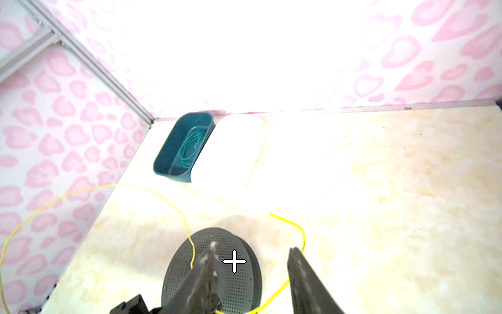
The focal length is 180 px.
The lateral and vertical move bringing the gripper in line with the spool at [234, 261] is 2.8 cm to the left and 24.0 cm down.
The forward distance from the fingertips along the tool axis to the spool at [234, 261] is 16.4 cm.
